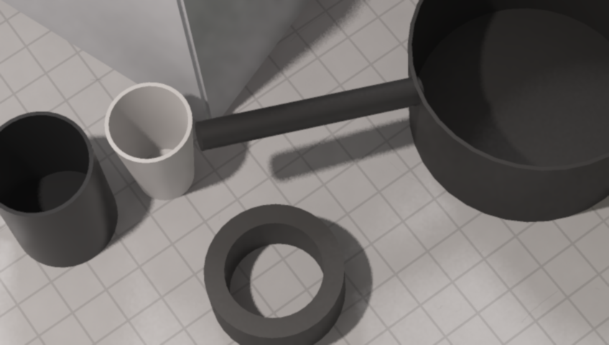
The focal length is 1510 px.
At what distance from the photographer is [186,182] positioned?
120.7cm

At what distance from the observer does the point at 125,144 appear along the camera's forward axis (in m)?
1.185

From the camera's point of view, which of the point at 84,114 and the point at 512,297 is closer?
the point at 512,297

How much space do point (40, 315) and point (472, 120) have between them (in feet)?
1.254

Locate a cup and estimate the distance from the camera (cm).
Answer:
[151,135], 121.4 cm

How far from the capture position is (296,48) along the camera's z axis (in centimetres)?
127.1

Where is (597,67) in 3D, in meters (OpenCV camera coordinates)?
(0.243, -0.086, 1.248)

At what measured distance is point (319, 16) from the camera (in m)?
1.282

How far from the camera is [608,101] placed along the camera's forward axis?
1.236 metres

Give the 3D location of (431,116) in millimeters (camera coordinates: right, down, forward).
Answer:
(94, -42, 1117)

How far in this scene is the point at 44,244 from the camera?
1.155 meters

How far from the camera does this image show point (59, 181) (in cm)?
123.0

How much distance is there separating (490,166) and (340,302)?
6.26 inches

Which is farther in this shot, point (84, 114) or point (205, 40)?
point (84, 114)

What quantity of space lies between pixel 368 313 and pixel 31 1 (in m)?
0.381

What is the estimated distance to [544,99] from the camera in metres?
1.239

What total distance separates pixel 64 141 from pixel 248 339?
0.690 ft

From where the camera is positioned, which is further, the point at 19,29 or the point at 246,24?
the point at 19,29
